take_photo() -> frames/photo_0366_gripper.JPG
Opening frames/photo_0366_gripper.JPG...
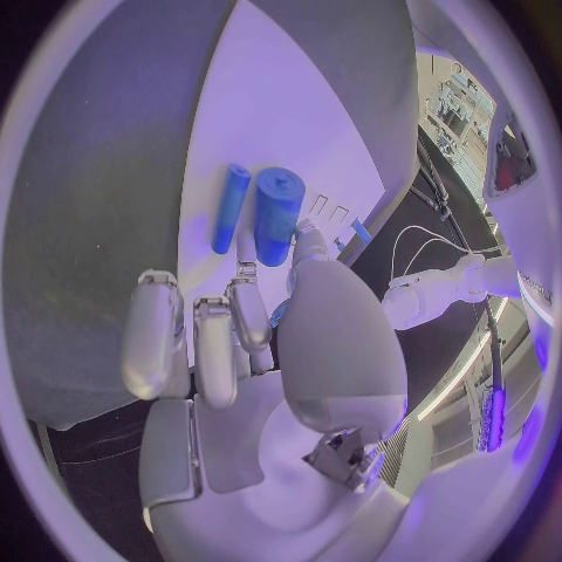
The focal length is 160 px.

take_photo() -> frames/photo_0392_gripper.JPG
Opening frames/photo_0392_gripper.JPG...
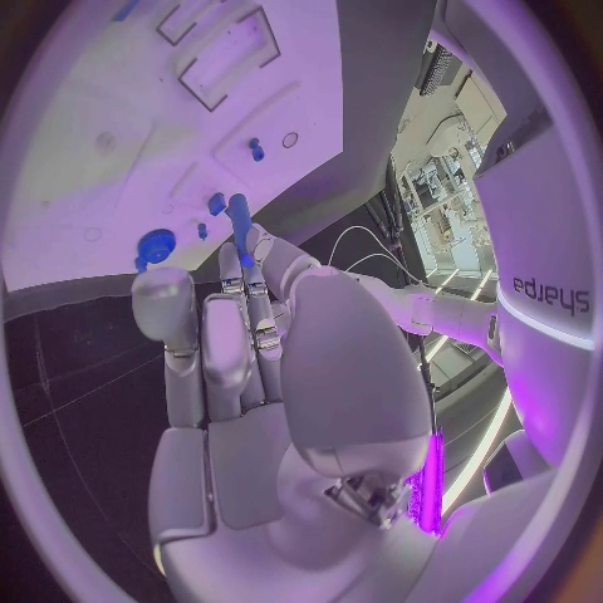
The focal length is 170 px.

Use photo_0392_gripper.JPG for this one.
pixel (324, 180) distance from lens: 33.4 centimeters
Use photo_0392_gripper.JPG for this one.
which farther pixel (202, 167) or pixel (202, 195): Pixel (202, 195)
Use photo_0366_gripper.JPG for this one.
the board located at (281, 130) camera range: 8.6 centimeters
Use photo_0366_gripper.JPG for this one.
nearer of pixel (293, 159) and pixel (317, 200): Pixel (293, 159)
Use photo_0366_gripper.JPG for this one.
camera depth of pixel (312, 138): 10.3 centimeters
